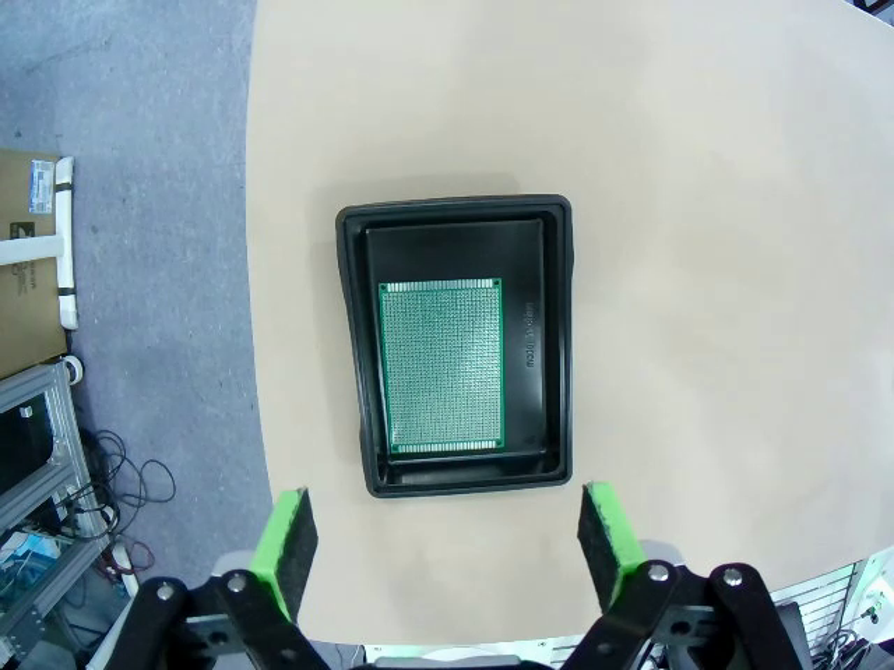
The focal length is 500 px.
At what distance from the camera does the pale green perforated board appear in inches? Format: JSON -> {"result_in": 12.8}
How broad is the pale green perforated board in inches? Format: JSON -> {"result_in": 3.1}
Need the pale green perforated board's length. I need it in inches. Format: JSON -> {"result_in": 4.6}
